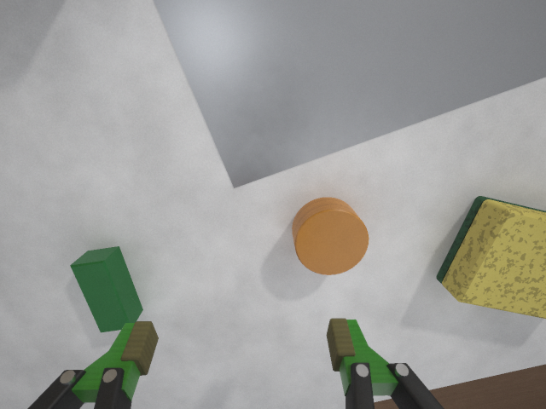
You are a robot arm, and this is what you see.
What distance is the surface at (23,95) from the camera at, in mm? ~158 millimetres
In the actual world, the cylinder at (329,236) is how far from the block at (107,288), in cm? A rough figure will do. ~14 centimetres
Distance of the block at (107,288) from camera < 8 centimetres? no
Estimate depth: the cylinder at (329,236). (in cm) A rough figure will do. ~17 centimetres
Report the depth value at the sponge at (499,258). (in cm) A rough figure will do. ~17 centimetres
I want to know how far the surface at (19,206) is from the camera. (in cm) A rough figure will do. ~18 centimetres
